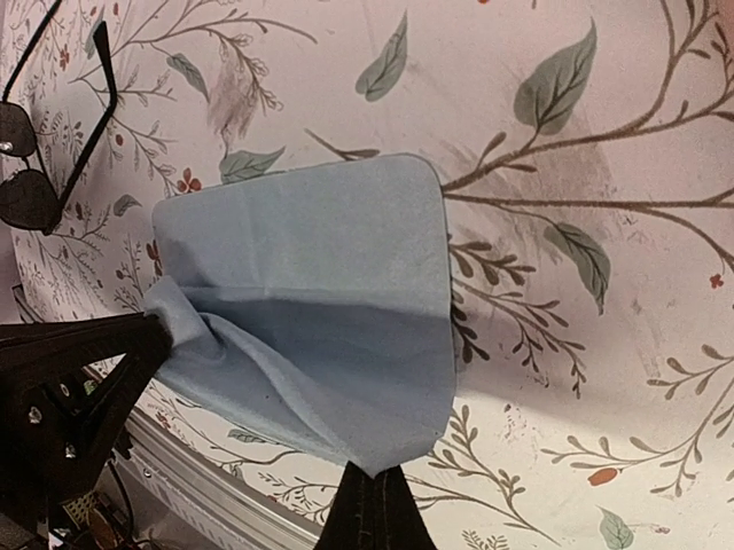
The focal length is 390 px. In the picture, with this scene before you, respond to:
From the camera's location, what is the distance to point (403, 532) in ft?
0.199

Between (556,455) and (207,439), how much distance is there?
18.8 centimetres

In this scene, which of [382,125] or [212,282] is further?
[212,282]

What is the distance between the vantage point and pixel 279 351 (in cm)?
14.2

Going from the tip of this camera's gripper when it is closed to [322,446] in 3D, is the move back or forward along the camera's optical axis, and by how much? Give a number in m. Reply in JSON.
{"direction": "forward", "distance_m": 0.024}

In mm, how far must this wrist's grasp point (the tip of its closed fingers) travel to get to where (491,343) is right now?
49

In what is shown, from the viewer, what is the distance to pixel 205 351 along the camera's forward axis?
142 millimetres

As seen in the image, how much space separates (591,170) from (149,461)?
363 millimetres

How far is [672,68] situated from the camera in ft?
0.209

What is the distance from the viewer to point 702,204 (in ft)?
0.229

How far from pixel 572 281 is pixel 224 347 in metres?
0.122

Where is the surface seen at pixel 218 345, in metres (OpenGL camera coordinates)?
(-0.058, -0.028, -0.141)

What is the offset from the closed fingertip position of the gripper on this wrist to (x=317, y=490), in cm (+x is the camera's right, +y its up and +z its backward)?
(-2.7, -5.4, -7.7)

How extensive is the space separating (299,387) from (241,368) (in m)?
0.033

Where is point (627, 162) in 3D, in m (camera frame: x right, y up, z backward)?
(0.061, 0.026, -0.077)

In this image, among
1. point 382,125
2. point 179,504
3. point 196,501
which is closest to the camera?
point 382,125

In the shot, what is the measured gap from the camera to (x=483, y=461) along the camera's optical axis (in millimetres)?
121

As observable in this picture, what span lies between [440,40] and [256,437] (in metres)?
0.183

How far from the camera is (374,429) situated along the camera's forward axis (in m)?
0.102

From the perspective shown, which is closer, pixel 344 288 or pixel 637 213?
pixel 637 213

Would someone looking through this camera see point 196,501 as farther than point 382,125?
Yes

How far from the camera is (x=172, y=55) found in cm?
12.9

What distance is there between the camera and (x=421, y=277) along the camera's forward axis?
111 millimetres

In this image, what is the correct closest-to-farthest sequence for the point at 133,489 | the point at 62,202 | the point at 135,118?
1. the point at 135,118
2. the point at 62,202
3. the point at 133,489

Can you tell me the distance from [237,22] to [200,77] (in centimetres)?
2.7

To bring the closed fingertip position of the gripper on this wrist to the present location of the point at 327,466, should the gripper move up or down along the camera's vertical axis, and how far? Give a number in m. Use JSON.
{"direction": "down", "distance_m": 0.034}

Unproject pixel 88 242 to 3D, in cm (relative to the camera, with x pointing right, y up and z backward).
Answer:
(-17.9, 1.9, -20.6)
